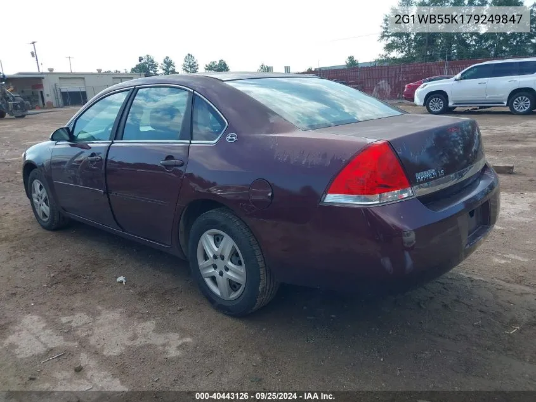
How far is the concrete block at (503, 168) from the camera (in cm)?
675.4
